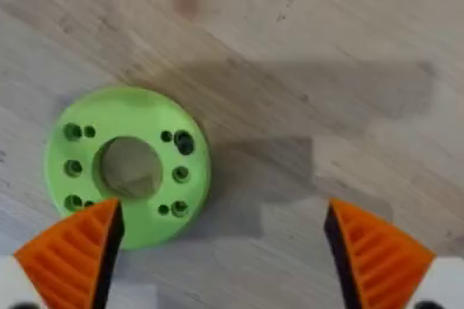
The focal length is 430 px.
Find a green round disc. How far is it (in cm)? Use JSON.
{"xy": [126, 112], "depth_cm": 22.3}
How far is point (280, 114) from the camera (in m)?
0.24
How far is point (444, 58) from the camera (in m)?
0.24
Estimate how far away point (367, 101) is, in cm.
24.5
